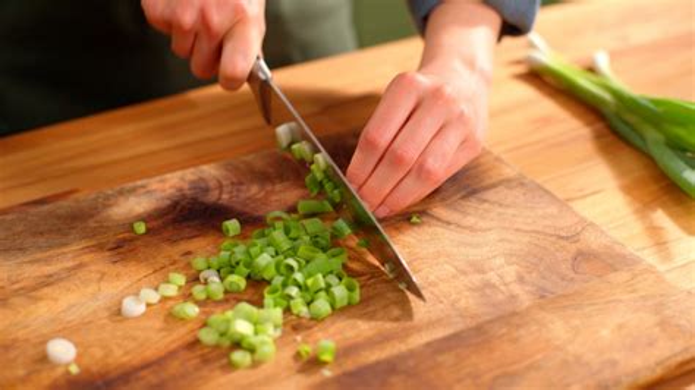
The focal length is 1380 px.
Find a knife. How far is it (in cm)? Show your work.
Location: (351, 198)
Edge pixels: (254, 63), (421, 298)
Size in pixels = √((421 − 254)² + (298 − 63)²) = 288 px
Real size ≈ 19.0 cm
Depth = focal length × real size ÷ size in pixels = 1380 × 19.0 ÷ 288 = 91.0 cm
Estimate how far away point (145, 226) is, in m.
0.925
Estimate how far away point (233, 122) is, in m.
1.073
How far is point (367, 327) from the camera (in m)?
0.837
